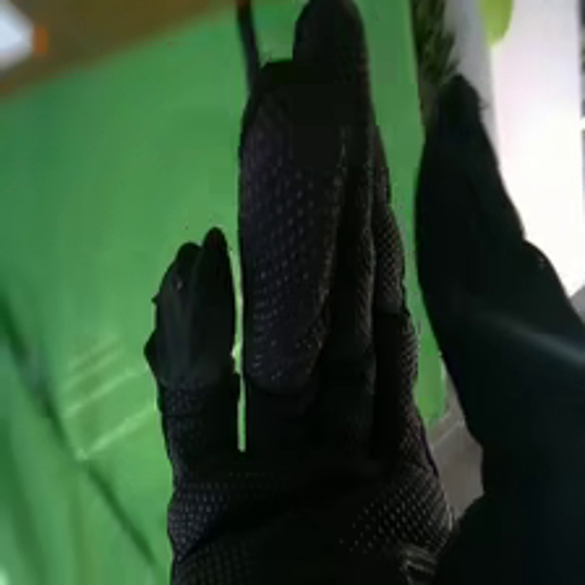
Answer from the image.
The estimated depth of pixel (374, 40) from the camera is 1.172 meters.
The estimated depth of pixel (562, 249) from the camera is 2.720 meters.
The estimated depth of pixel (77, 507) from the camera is 1.090 meters.
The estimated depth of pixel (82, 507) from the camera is 1.097 meters.
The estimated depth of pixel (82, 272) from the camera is 1.044 meters.
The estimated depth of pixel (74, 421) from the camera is 1.072 meters.
